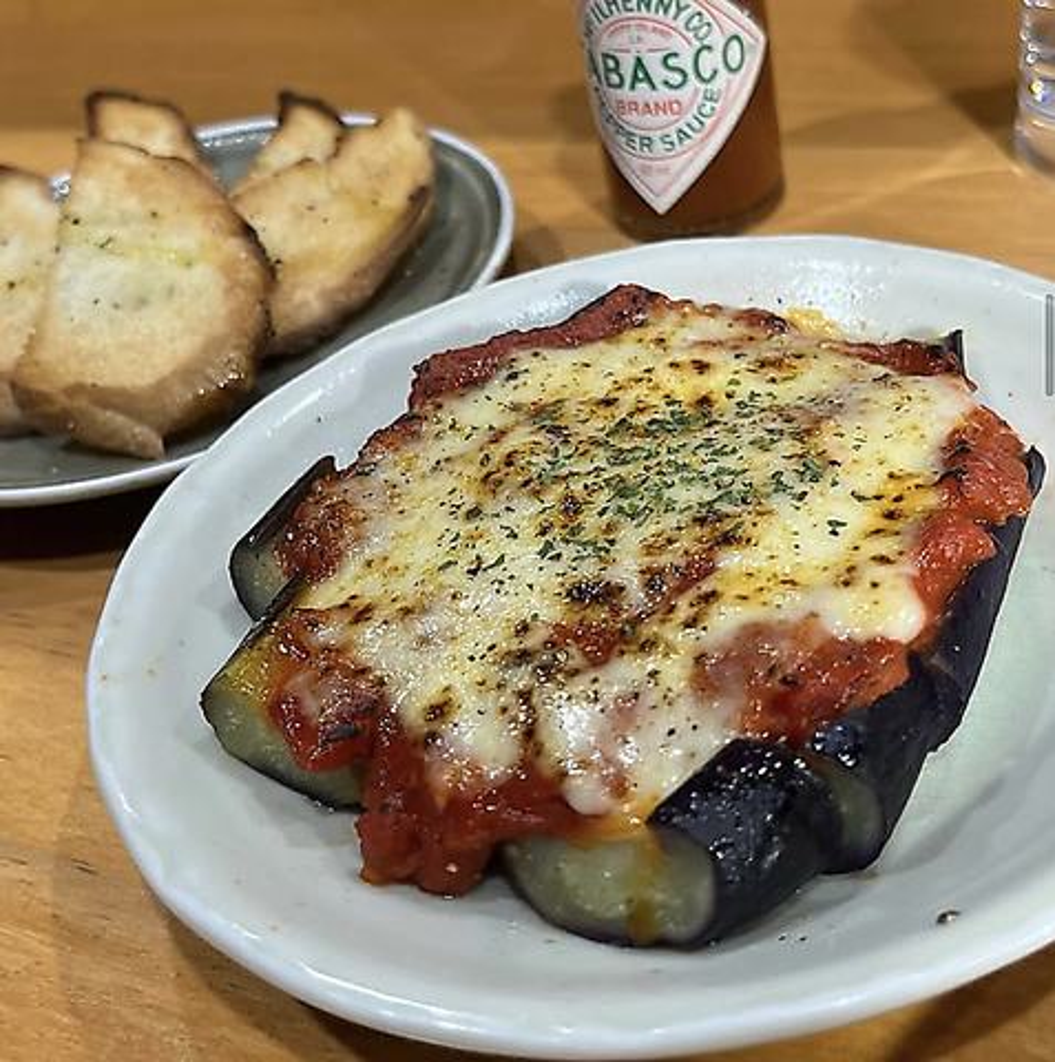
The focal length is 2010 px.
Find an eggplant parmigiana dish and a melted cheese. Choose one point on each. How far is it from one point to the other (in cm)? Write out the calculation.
Eggplant parmigiana dish: pixel (633, 611), depth ≈ 34.3 cm
Melted cheese: pixel (624, 543), depth ≈ 35.7 cm
Gap across the image ≈ 1.2 cm
Depth gap = 35.7 − 34.3 = 1.4 cm
Distance = √(gap across the image² + depth gap²) = √(1.2² + 1.4²) = 1.8 cm
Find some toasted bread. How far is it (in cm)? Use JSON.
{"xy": [144, 306], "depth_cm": 50.8}
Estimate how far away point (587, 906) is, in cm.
32.9
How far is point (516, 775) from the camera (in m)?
0.329
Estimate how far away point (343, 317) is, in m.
0.519
